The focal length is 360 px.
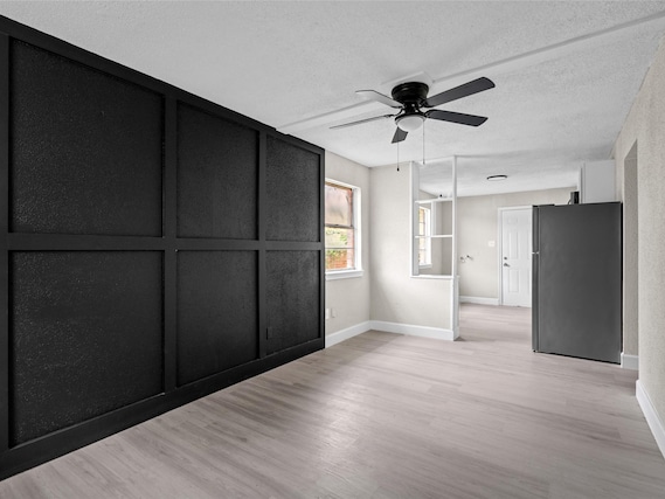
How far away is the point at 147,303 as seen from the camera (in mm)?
2541

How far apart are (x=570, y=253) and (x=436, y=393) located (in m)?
2.32

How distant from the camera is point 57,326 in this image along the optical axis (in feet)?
6.81

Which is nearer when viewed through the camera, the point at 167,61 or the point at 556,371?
the point at 167,61

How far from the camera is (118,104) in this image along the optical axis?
7.83 feet

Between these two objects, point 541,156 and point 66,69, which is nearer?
point 66,69

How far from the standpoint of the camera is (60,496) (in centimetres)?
175

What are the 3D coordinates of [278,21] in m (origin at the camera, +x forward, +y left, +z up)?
(1.93, 0.29, 1.22)

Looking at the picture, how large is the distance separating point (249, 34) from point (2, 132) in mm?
1416

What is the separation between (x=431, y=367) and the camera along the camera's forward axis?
3.73 metres

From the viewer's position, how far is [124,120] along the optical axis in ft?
7.94

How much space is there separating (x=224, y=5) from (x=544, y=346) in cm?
450

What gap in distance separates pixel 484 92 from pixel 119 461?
3517mm

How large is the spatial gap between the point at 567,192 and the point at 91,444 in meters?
8.12

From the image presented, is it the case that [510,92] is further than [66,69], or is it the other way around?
[510,92]

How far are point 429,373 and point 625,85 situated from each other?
2827mm

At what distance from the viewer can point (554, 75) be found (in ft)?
8.48

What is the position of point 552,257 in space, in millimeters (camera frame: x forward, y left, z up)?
(4155, -2470, -91)

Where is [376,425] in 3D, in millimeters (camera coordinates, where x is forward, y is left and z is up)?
(2498, -302, -1213)

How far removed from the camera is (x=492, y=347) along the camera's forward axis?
452 centimetres

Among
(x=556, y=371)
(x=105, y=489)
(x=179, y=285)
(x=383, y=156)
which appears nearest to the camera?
(x=105, y=489)

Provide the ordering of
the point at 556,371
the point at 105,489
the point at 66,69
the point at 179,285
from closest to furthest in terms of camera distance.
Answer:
the point at 105,489 < the point at 66,69 < the point at 179,285 < the point at 556,371

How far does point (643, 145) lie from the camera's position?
107 inches
